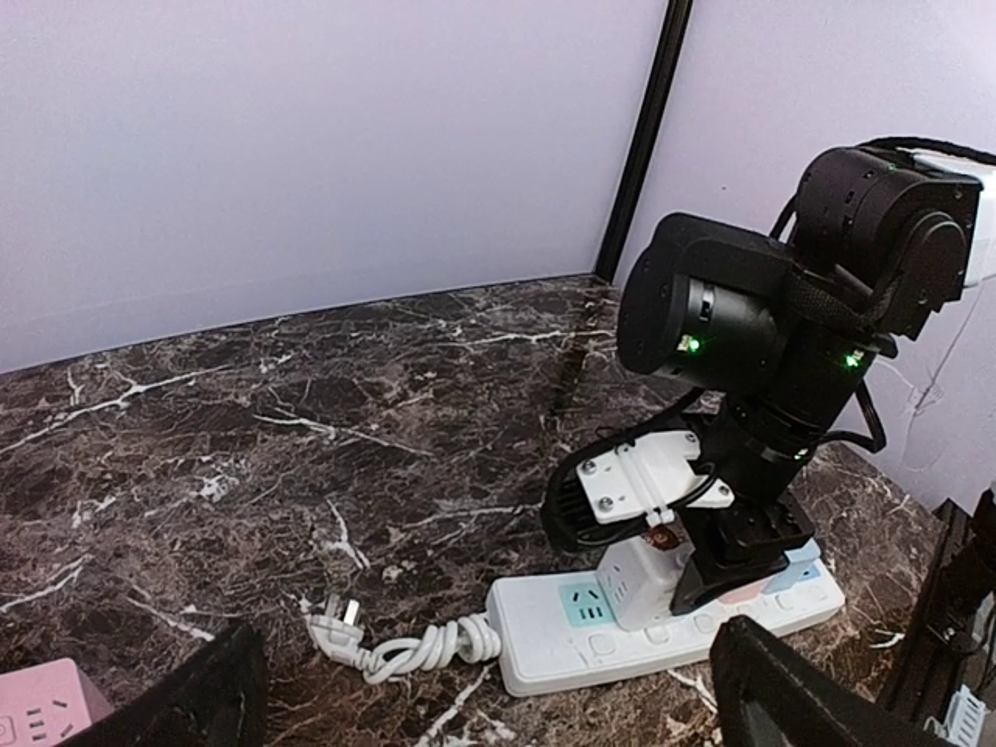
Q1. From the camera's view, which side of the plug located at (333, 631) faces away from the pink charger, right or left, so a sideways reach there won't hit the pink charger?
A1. right

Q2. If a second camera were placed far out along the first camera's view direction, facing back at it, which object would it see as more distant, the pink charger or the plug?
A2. the pink charger

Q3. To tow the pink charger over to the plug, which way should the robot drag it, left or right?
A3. right

